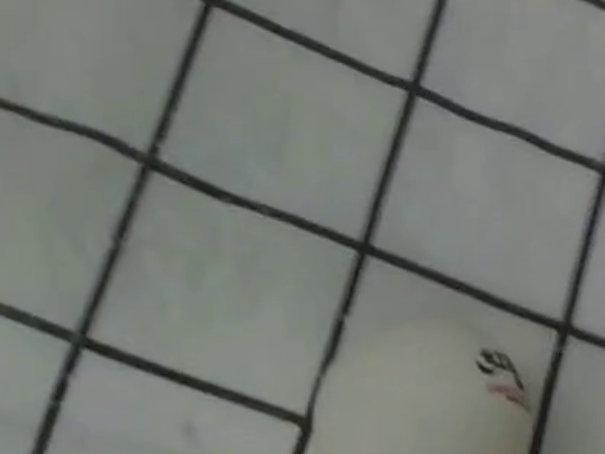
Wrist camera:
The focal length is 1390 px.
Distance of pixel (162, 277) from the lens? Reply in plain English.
That's 276 mm.

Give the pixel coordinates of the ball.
(416, 430)

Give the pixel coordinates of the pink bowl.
I don't see a pink bowl.

